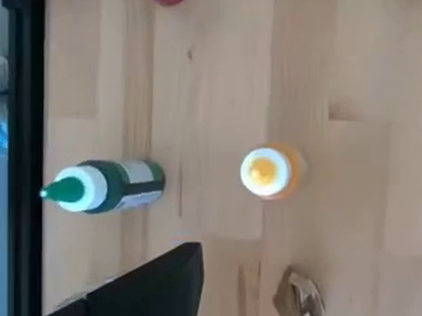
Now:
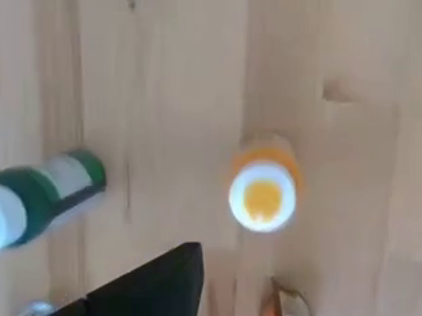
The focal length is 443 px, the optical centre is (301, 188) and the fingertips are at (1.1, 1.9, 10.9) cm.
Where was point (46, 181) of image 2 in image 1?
[122, 169]
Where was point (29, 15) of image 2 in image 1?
[120, 65]
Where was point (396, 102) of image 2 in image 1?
[387, 118]
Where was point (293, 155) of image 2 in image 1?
[305, 162]
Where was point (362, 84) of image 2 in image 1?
[359, 105]
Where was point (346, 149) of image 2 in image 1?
[348, 158]
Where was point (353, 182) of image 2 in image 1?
[355, 185]
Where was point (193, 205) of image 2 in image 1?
[228, 204]
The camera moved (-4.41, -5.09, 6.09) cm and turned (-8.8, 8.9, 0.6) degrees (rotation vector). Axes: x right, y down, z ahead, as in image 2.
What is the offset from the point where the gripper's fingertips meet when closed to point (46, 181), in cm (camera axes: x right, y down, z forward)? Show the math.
Match in image 1: (122, 169)
Lens distortion: small
Without the rotation = (122, 169) rotated by (8.8, -8.9, -0.6) degrees = (31, 98)
Shift in y = 98 - 181 = -83 px
Pixels from centre = 98 - 188 = -90 px
Depth = (focal length * move down - pixels from centre * move ahead) / shift = (443 * (-5.09) - (-90) * 6.09) / (-83) = (-2254.87 - (-548.1)) / (-83) = -1706.77 / (-83) = 20.6 cm
Right of the camera = (x - centre x) * depth / focal length = (46 - 301) * 20.6 / 443 = -11.9 cm
Down from the camera = (y - centre y) * depth / focal length = (181 - 188) * 20.6 / 443 = -0.3 cm
From the fingertips = (right, down, depth) - fingertips = (-11.9, -0.3, 20.6) - (1.1, 1.9, 10.9) = (-13.0, -2.2, 9.7) cm
Would the fingertips close on that exact spot? no
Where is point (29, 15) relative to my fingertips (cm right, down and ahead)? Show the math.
Match in image 1: (120, 65)
Lens distortion: small
Without the rotation = (120, 65) rotated by (8.8, -8.9, -0.6) degrees = (17, -24)
Shift in y = -24 - 15 = -39 px
Pixels from centre = -24 - 188 = -212 px
Depth = (focal length * move down - pixels from centre * move ahead) / shift = (443 * (-5.09) - (-212) * 6.09) / (-39) = (-2254.87 - (-1291.08)) / (-39) = -963.79 / (-39) = 24.7 cm
Right of the camera: about -15.4 cm
Down from the camera: about -9.7 cm
From the fingertips = (right, down, depth) - fingertips = (-15.4, -9.7, 24.7) - (1.1, 1.9, 10.9) = (-16.5, -11.6, 13.8) cm
Would the fingertips close on that exact spot? no
